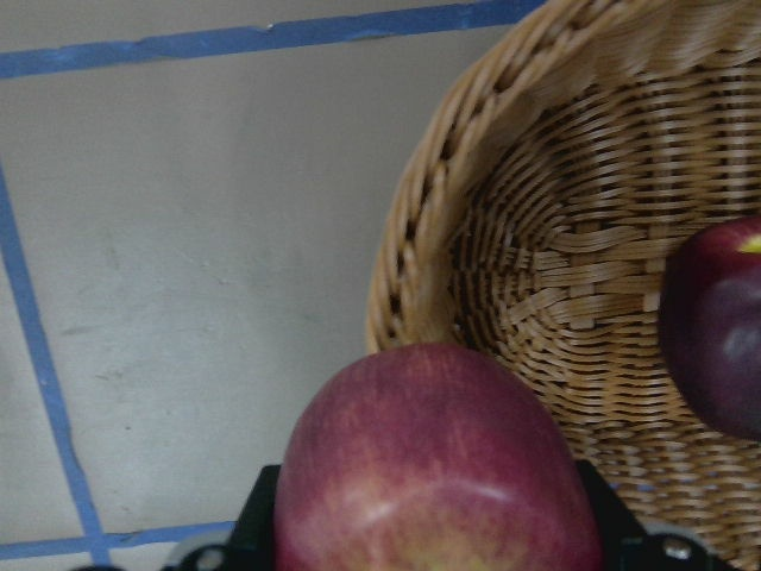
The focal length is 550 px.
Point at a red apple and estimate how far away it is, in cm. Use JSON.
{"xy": [435, 464], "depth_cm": 10.4}
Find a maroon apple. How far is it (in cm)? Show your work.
Pixel: (718, 328)
Endpoints: (709, 228), (709, 425)
Size in the image = 425 - 228 = 197 px
Physical size: about 7.7 cm
Distance = focal length * physical size / size in the image = 550 * 7.7 / 197 = 21.5 cm
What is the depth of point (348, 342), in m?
0.265
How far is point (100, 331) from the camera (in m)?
0.260
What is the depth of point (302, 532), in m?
0.108
